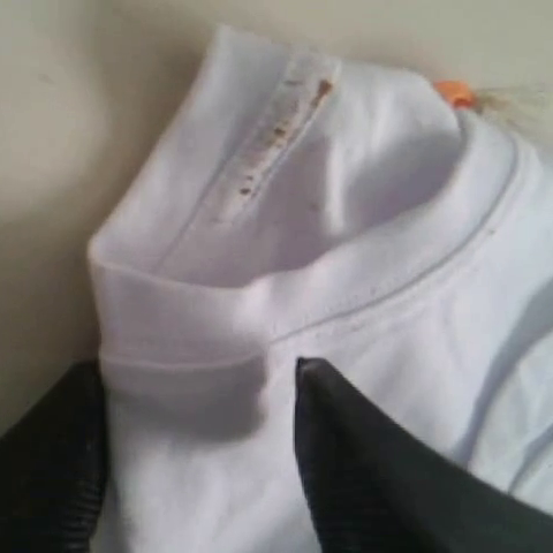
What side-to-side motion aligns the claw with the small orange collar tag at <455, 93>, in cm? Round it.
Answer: 7 centimetres right.
